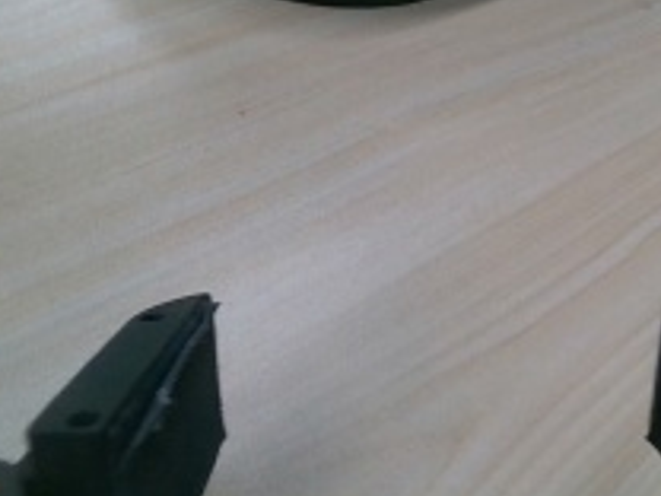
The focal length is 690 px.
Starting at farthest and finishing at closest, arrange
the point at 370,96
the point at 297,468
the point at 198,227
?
the point at 370,96, the point at 198,227, the point at 297,468

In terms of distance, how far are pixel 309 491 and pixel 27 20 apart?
0.137 metres

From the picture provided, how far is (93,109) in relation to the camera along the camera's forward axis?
0.571 ft

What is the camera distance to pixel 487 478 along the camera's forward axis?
0.145m

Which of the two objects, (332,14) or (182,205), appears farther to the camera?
(332,14)

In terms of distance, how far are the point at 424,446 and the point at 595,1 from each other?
17.7 cm

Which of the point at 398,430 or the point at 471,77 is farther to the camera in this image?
the point at 471,77

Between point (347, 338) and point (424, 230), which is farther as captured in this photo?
point (424, 230)

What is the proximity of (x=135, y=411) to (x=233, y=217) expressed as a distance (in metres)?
0.097

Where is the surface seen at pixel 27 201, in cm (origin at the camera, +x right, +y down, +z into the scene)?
(-6.7, -1.0, 15.8)

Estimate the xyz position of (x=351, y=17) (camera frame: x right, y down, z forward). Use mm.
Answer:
(7, -68, 210)

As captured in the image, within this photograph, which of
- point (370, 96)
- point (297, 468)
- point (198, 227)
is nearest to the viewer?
point (297, 468)

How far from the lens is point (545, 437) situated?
0.502 feet

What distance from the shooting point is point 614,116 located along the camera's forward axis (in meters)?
0.214

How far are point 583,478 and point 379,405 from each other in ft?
0.162

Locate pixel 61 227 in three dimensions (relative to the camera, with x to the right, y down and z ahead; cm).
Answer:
(-5.9, -0.4, 15.6)

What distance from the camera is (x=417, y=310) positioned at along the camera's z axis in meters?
0.164

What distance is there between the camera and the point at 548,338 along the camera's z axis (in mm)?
167

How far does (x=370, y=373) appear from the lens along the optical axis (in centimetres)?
15.3

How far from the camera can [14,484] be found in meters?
0.066

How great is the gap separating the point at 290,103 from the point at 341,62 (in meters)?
0.023

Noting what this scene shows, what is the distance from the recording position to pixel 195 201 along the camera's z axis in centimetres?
16.7
